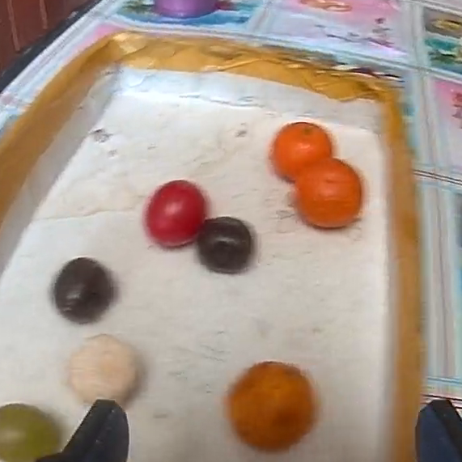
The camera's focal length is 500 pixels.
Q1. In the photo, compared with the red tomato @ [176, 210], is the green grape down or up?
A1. down

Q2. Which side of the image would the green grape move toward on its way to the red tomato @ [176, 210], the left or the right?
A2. right

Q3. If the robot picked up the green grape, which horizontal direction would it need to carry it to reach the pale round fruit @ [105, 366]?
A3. right

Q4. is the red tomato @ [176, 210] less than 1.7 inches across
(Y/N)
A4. Y

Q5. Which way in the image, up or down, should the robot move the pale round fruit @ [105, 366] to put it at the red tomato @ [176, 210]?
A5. up

